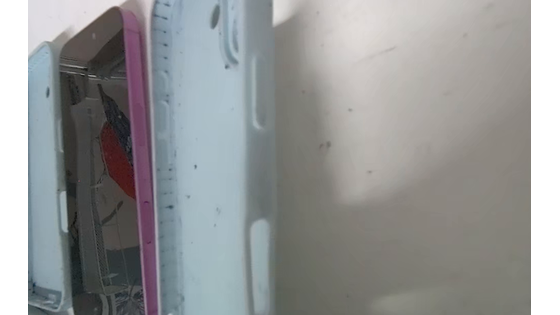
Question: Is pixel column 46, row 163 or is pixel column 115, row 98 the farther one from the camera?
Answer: Pixel column 46, row 163 is the farther one.

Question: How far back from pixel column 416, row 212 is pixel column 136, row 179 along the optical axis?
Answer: It's 55 millimetres farther away.

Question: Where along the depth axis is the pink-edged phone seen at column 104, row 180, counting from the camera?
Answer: Close to 167 millimetres.

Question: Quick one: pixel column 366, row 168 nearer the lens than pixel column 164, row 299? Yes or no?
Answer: Yes.

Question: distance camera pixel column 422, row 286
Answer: 91 millimetres from the camera.

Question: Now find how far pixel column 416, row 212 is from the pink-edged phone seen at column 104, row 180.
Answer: Around 143 millimetres, point to point.

